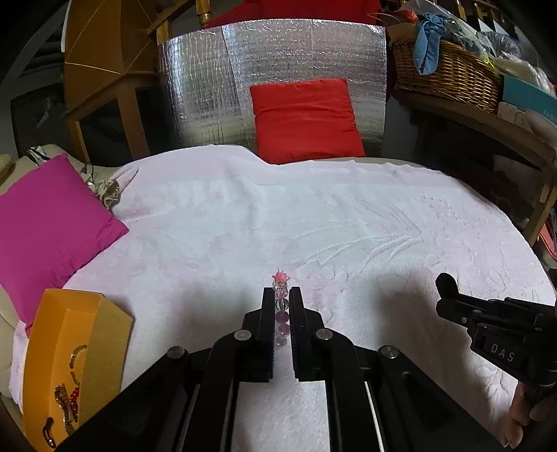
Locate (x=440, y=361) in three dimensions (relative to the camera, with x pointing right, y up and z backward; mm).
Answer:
(173, -131, -150)

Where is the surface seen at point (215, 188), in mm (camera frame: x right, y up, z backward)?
(-147, 118, -478)

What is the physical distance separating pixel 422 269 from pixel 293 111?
2.307 ft

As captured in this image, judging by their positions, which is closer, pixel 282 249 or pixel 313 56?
pixel 282 249

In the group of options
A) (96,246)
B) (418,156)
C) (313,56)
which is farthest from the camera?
(418,156)

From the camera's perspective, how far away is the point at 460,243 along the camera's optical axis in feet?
0.91

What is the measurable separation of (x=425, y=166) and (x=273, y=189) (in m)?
0.95

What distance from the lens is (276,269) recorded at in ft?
0.92

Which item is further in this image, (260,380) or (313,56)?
(313,56)

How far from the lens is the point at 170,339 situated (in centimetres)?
20.9

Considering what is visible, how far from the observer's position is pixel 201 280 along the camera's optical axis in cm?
27.8

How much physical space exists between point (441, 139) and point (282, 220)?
984mm

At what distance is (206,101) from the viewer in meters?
0.77

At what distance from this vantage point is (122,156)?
2.281ft

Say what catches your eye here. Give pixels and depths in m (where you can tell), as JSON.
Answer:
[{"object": "orange jewelry box", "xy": [72, 362]}, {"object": "pale pink cloth", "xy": [313, 216], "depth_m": 0.367}, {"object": "red cushion", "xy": [304, 118], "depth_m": 0.693}, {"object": "wicker basket", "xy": [449, 72]}, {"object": "magenta cushion", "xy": [45, 226]}]

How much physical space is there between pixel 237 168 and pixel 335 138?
16.09 inches

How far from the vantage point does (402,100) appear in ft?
2.28

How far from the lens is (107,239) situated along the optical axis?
375mm
